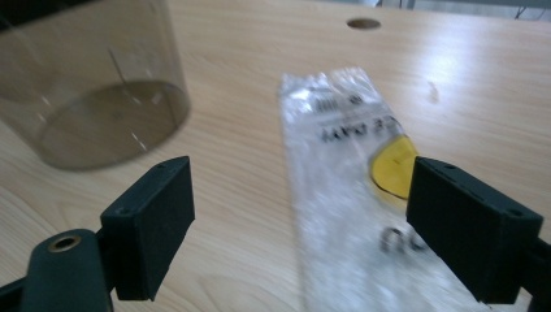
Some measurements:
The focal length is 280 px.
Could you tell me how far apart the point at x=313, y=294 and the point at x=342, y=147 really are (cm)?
11.7 cm
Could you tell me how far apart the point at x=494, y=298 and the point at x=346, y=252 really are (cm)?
9.8 cm
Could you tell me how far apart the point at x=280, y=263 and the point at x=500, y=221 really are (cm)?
12.1 cm
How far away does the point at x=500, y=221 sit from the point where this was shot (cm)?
6.2 cm
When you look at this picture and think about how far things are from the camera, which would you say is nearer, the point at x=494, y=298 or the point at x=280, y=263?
the point at x=494, y=298
